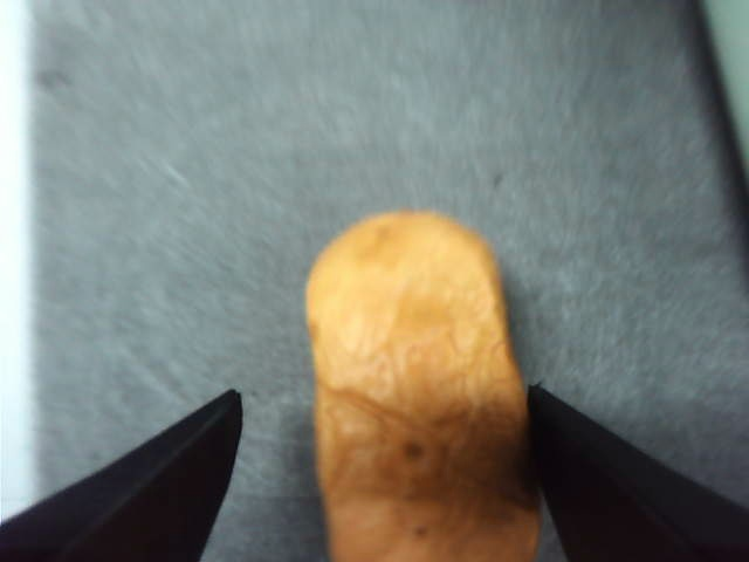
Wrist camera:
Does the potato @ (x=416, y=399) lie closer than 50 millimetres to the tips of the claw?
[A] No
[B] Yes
[B]
